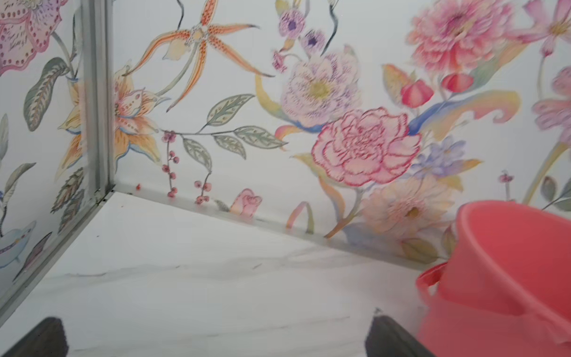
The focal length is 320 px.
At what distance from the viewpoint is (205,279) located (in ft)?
1.413

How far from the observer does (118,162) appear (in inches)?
21.28

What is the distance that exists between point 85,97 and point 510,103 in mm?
637

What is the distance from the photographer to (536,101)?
523 millimetres

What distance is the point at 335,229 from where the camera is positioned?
61.5 cm

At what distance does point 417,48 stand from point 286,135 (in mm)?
214

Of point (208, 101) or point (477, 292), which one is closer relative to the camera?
point (477, 292)

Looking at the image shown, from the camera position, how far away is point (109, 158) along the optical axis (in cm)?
52.3

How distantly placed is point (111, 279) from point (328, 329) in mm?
283

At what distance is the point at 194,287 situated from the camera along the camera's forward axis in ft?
1.357

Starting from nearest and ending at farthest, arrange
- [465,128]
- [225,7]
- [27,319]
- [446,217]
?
[27,319], [225,7], [465,128], [446,217]

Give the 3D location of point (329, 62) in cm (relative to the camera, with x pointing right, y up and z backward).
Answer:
(6.0, 16.2, -48.1)

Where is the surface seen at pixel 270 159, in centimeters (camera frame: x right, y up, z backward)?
(-3.0, 3.1, -55.1)

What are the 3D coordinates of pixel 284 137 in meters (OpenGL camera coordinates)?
(-0.007, 0.065, -0.535)

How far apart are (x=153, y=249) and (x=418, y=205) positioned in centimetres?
43.9

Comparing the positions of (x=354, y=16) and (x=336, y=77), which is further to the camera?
(x=336, y=77)

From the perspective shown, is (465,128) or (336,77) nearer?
(336,77)

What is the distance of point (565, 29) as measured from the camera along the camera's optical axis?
1.567ft

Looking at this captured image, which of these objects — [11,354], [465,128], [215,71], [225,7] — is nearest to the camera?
[11,354]

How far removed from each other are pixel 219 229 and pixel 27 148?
30.4 centimetres

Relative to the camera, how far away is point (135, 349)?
0.327 m

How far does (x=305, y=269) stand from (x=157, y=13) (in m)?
0.424

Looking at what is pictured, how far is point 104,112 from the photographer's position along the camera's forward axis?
47.2 centimetres
